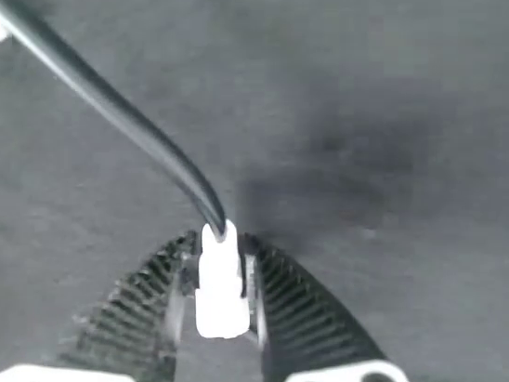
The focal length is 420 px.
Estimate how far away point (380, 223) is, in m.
0.14
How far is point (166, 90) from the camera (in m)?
0.11
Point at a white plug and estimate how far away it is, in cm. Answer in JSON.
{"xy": [222, 307], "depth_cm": 12.3}
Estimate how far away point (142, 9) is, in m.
0.10
